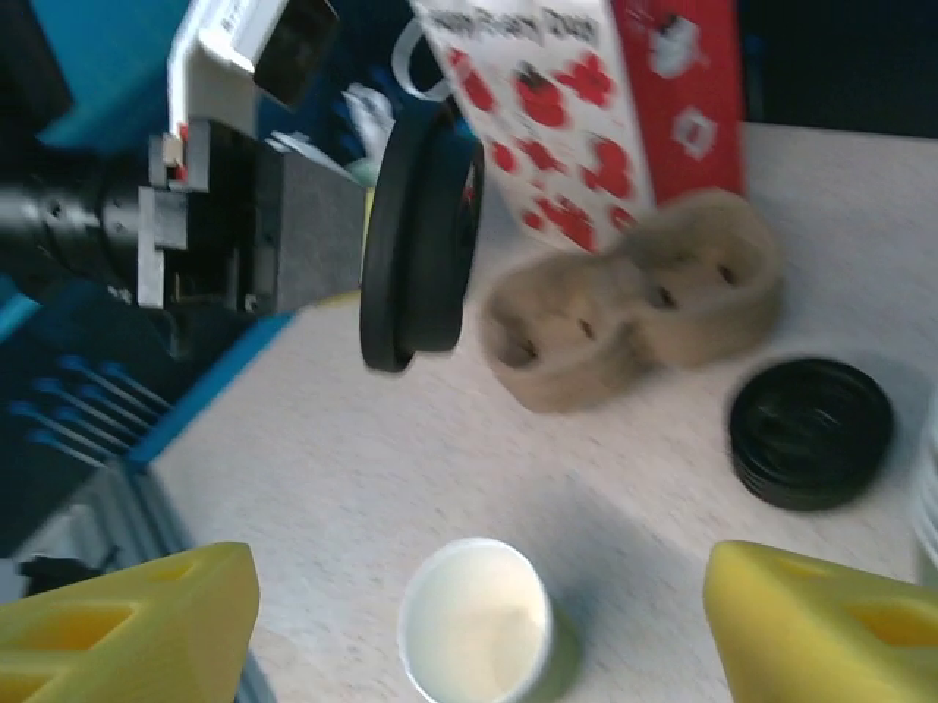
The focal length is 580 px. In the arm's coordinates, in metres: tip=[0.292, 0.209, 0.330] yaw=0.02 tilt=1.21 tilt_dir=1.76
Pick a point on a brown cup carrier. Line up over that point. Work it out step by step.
Brown cup carrier: pixel (630, 300)
Spot straight below the gripper: below the image
Error right in the image ≈ 0.024 m
Error up in the image ≈ 0.261 m
Image right, in the arm's axes = (cos(yaw), sin(yaw)) = (cos(0.02), sin(0.02)) = (1.000, 0.020)
Image up, in the arm's axes = (-sin(yaw), cos(yaw)) = (-0.020, 1.000)
Move = error right × image right + error up × image up = 0.024 × (1.000, 0.020) + 0.261 × (-0.020, 1.000) = (0.019, 0.261) m
Goal = tip + move = (0.292, 0.209) + (0.019, 0.261) = (0.311, 0.470) m
Distance to move = √(0.019² + 0.261²) = 0.262 m
Lined up before the move (within 0.02 m)? 0.262 ≥ 0.02, so no
